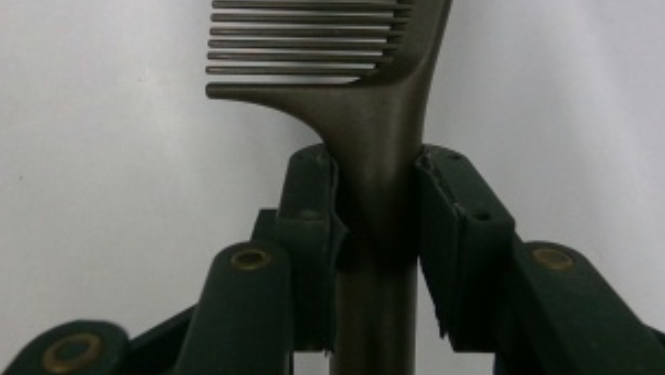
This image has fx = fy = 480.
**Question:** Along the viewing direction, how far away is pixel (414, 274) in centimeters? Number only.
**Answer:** 10

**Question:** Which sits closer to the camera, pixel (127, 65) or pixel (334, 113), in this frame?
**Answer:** pixel (334, 113)

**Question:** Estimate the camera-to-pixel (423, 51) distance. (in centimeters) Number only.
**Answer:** 9

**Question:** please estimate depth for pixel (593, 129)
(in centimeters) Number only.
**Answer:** 14

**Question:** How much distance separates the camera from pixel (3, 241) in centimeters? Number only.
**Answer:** 13

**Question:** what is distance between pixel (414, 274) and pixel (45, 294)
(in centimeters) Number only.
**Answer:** 11

